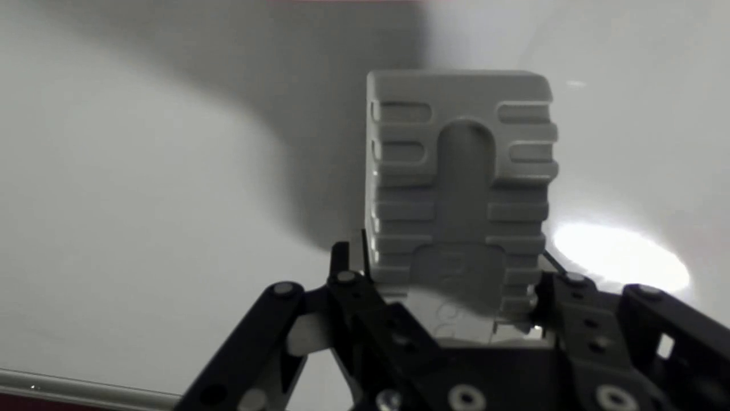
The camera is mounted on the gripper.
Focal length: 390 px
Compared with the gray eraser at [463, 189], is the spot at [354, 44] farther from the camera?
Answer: yes
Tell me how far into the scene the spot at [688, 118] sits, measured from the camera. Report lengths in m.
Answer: approximately 0.199 meters
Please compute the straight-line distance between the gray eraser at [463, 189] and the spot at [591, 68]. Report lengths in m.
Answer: approximately 0.127 meters
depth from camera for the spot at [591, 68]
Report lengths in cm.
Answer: approximately 19.4 centimeters
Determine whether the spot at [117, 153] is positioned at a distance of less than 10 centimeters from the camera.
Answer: no
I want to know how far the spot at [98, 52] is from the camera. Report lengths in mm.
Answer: approximately 213 millimeters
